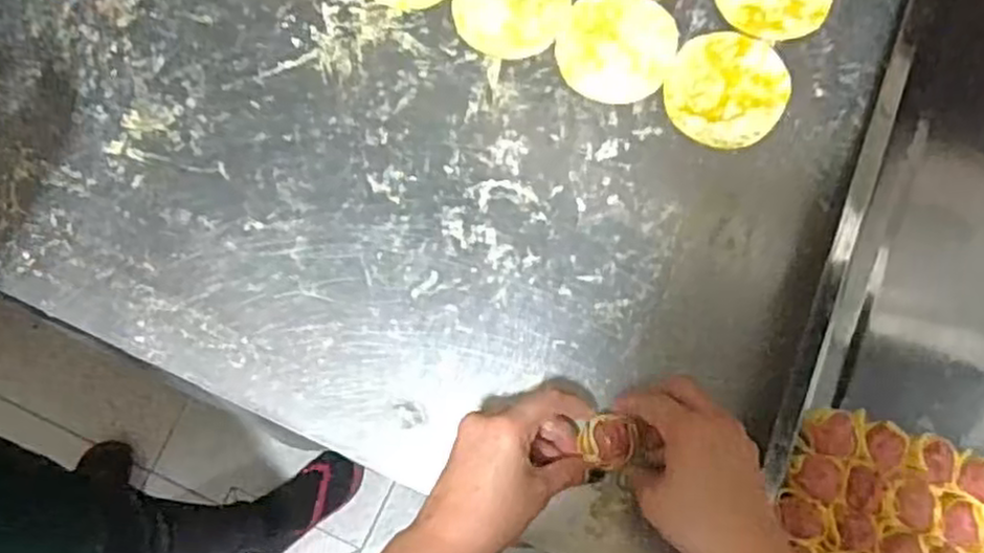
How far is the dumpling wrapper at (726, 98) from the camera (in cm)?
54.1
